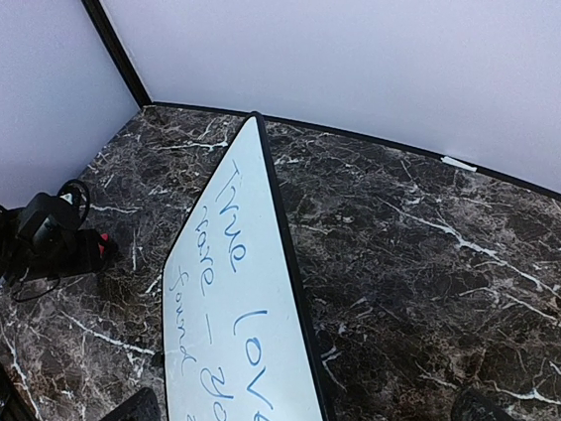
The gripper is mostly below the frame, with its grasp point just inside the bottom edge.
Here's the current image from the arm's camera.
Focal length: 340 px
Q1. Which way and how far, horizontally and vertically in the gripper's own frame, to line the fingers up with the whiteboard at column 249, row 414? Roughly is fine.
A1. The gripper should go 4 centimeters to the left and 11 centimeters down.

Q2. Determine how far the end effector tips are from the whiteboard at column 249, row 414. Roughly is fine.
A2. It measures 14 centimeters.

